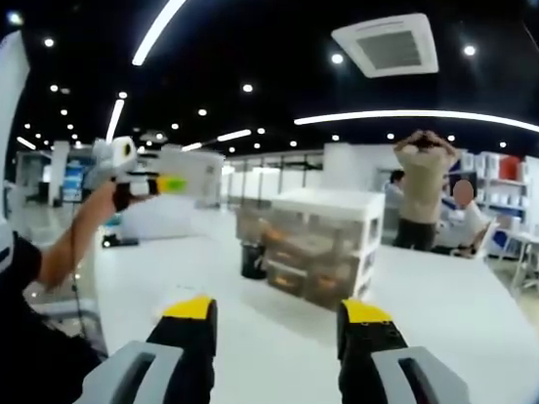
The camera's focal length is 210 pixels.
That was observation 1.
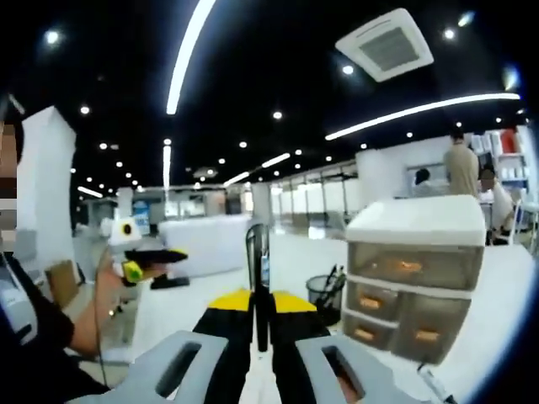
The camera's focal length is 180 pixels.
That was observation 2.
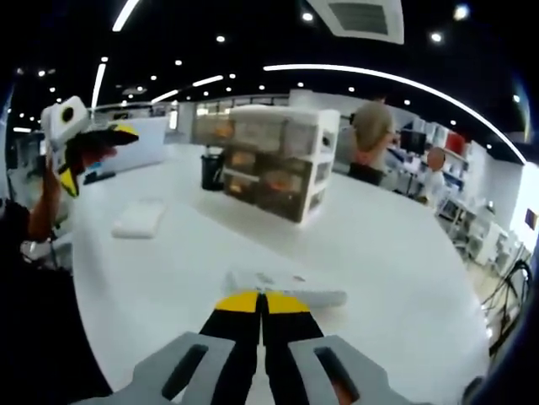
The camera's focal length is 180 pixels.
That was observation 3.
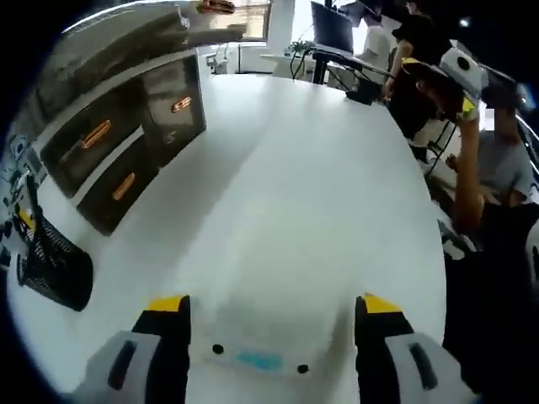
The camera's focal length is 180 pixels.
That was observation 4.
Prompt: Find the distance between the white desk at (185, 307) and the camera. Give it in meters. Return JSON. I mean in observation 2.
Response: {"result_m": 0.4}

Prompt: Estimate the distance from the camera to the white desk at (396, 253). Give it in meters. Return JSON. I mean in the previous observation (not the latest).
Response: {"result_m": 0.3}

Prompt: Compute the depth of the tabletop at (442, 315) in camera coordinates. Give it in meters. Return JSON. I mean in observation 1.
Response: {"result_m": 0.3}

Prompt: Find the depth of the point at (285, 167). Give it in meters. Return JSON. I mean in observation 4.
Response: {"result_m": 0.2}

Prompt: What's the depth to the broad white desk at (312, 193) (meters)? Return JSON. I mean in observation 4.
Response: {"result_m": 0.2}

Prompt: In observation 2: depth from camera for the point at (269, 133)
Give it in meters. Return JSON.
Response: {"result_m": 3.7}

